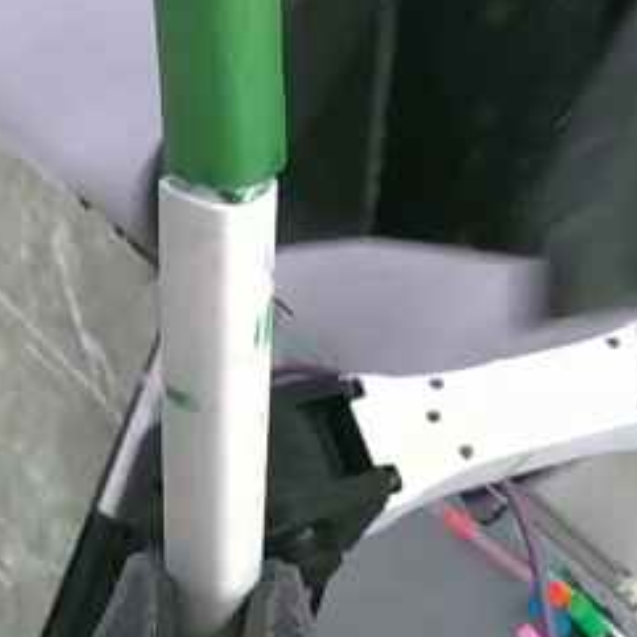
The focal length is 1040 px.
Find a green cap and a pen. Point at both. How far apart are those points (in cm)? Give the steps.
Green cap: pixel (218, 1), depth ≈ 9.1 cm
Pen: pixel (215, 389), depth ≈ 11.2 cm
Difference across the image ≈ 3.3 cm
Depth difference = 11.2 − 9.1 = 2.1 cm
Straight-line distance = √(difference across the image² + depth difference²) = √(3.3² + 2.1²) = 3.9 cm
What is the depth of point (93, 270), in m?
0.65
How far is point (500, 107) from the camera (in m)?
0.19
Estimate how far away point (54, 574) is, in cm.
50.6
